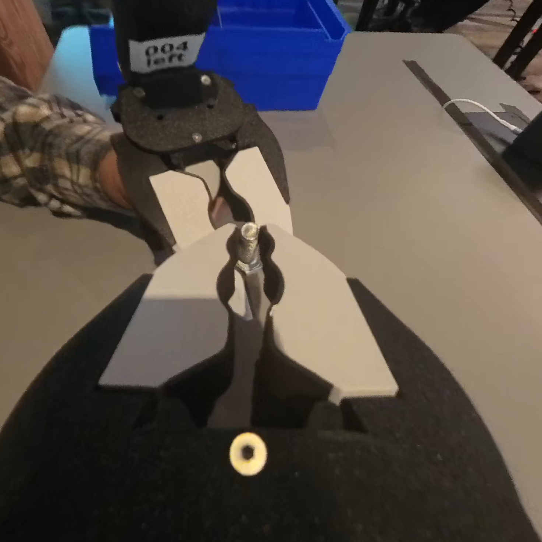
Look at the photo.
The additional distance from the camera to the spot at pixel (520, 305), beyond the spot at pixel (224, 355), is 0.222 m.
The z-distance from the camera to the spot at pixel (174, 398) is 0.062 m.
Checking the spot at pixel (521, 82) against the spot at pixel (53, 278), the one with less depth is the spot at pixel (53, 278).
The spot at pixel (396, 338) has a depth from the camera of 0.079 m.
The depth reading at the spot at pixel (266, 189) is 0.169 m.
